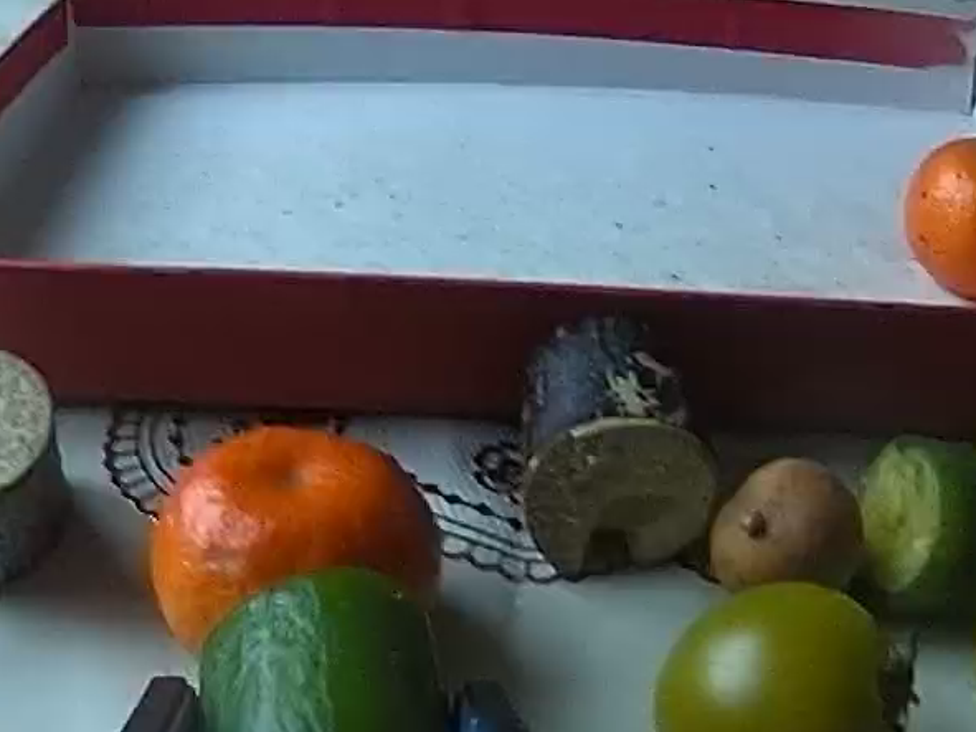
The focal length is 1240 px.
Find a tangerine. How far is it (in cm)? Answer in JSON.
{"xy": [278, 503], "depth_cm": 18.2}
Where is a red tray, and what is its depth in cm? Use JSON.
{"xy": [342, 190], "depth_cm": 32.6}
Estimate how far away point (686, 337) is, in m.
0.22
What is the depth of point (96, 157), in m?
0.35
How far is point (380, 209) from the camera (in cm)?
31.6
